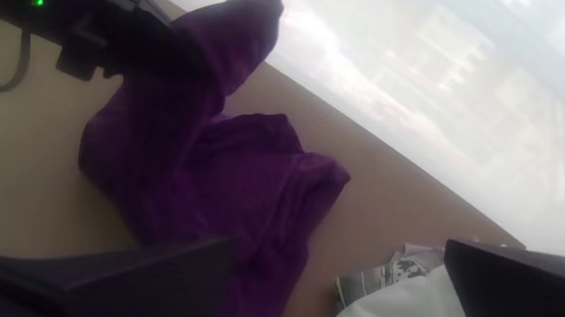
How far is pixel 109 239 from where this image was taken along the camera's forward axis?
340 millimetres

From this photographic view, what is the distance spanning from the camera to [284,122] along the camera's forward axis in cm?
39.6

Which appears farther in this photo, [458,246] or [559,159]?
[559,159]

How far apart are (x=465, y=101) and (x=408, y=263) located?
1.296 feet

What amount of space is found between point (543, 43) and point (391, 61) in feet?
1.00

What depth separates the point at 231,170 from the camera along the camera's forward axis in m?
0.37

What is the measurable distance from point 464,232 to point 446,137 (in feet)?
0.94

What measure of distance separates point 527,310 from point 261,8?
10.03 inches

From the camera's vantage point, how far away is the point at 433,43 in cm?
56.4

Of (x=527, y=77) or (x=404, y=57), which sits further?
(x=404, y=57)

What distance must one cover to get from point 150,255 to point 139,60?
0.631 ft

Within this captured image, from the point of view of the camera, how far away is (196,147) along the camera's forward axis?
377 millimetres

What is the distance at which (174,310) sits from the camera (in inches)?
2.89

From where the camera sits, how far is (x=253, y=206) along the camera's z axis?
34.5cm

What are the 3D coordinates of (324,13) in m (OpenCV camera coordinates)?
(0.080, -0.305, 0.669)

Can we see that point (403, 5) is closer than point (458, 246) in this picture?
No

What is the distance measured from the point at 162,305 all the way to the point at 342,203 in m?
0.37

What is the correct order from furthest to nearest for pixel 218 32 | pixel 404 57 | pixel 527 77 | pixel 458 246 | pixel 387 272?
pixel 404 57 > pixel 527 77 > pixel 387 272 > pixel 218 32 > pixel 458 246

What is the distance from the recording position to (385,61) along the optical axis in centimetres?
65.2

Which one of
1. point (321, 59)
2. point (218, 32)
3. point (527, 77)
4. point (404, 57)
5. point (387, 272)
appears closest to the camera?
point (218, 32)

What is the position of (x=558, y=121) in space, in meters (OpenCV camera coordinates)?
(0.500, -0.071, 0.474)

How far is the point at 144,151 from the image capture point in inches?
11.58

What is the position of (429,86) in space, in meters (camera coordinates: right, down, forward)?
(0.286, -0.144, 0.622)
